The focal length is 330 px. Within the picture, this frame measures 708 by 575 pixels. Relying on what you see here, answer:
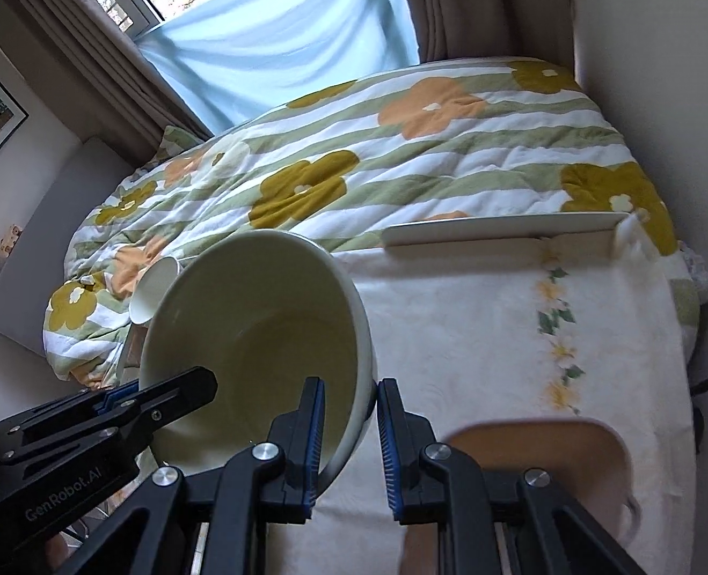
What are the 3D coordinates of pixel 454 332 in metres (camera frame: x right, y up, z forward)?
(0.089, -0.039, 0.281)

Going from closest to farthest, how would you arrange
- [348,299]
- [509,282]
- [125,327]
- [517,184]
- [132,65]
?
[348,299] < [509,282] < [517,184] < [125,327] < [132,65]

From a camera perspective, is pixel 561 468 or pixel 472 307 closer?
pixel 561 468

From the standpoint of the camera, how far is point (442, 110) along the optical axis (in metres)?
0.744

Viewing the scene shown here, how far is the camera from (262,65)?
115.4 centimetres

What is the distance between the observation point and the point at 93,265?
0.920 m

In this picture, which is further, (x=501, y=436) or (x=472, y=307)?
(x=472, y=307)

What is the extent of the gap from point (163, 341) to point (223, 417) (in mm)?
47

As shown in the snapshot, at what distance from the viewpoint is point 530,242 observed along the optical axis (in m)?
0.287

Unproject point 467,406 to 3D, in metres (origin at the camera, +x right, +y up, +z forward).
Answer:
(0.092, -0.095, 0.243)

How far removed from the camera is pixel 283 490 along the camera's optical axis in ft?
0.211

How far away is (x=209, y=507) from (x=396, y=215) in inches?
23.74

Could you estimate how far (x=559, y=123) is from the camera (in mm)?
594

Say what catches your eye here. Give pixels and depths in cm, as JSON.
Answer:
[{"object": "flowered quilt", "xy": [400, 154], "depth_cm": 70.6}, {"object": "blue curtain", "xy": [282, 42], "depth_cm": 106.6}]

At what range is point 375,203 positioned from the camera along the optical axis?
641 millimetres

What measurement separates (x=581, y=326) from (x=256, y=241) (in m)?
0.268

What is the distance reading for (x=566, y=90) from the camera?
0.645 m

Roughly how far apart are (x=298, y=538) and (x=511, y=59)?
1.256 metres
